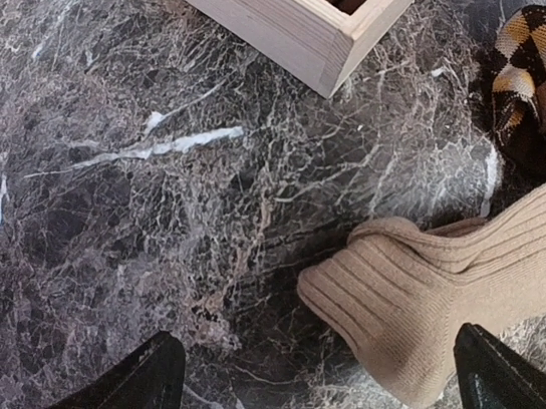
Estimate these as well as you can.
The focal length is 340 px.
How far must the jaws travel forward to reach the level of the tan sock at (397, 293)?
24 millimeters ahead.
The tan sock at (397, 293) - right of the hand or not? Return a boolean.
true
